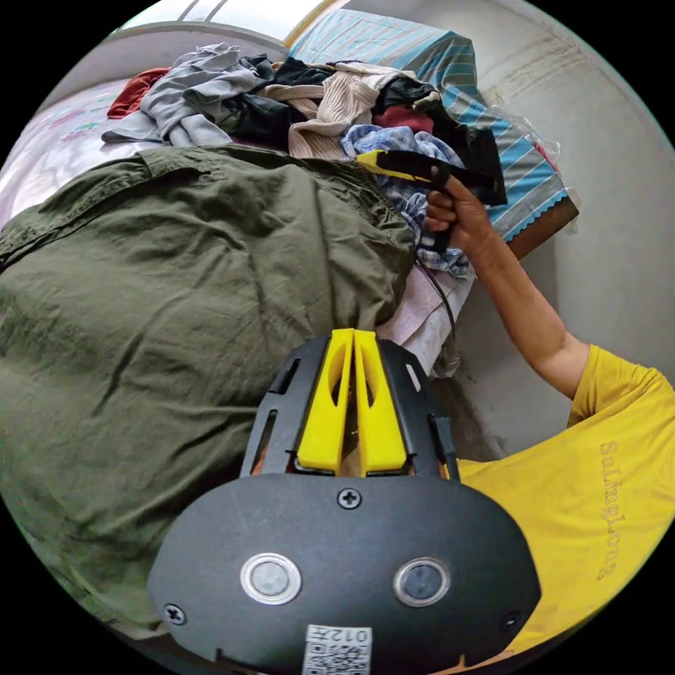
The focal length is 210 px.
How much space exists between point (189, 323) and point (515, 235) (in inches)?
43.88

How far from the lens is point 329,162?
1.044 feet

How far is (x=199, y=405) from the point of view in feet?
0.28

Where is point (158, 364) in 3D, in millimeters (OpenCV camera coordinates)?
(-87, 13, 83)

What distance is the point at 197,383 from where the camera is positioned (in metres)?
0.09

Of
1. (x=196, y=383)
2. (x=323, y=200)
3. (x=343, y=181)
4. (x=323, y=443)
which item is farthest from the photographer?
(x=343, y=181)

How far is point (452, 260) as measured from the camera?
1.422 feet

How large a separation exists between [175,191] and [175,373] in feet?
0.55

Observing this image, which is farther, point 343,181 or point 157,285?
point 343,181

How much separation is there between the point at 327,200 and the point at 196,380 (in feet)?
0.81

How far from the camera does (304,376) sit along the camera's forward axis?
9.2cm

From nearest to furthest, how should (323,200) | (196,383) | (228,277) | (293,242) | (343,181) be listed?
1. (196,383)
2. (228,277)
3. (293,242)
4. (323,200)
5. (343,181)

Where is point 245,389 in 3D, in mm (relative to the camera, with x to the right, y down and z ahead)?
(-47, 26, 101)

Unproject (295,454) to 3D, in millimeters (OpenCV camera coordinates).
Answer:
(-14, 39, 65)

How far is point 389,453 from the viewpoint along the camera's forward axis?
6.3 cm

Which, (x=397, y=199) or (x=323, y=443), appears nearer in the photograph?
(x=323, y=443)

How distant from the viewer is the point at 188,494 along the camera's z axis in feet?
0.21

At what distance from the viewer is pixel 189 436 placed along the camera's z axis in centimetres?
7.6

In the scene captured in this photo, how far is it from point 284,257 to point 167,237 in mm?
96

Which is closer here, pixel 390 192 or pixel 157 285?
pixel 157 285

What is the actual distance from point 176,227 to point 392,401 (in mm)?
193

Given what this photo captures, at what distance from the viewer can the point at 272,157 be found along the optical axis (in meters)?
0.24

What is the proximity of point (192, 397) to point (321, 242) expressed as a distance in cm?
16.1
